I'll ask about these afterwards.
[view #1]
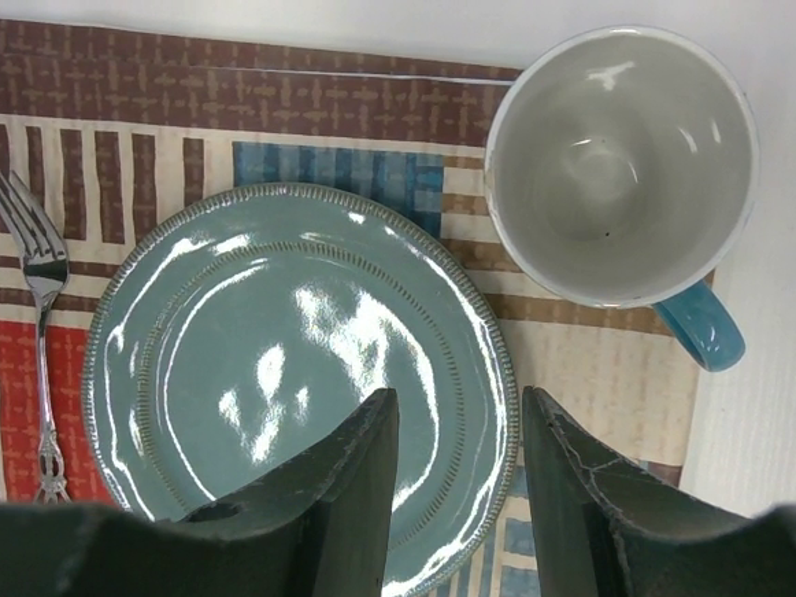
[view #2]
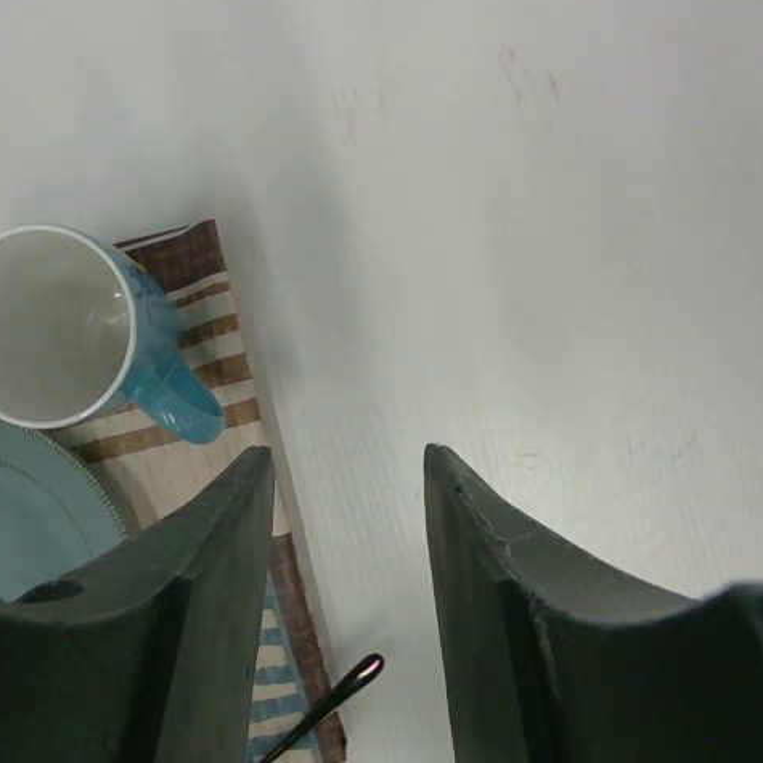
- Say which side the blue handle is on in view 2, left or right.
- Left
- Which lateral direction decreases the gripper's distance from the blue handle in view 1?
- Right
